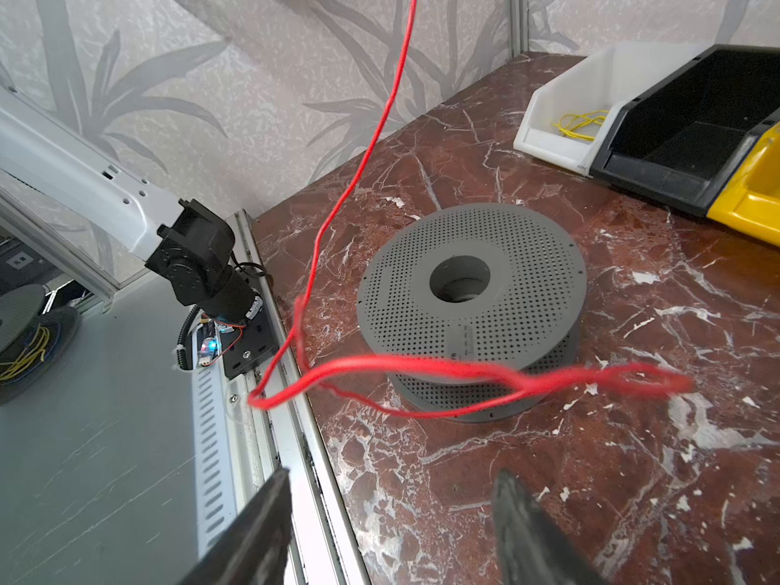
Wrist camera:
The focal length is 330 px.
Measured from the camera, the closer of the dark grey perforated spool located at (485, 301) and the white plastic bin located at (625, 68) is the dark grey perforated spool.
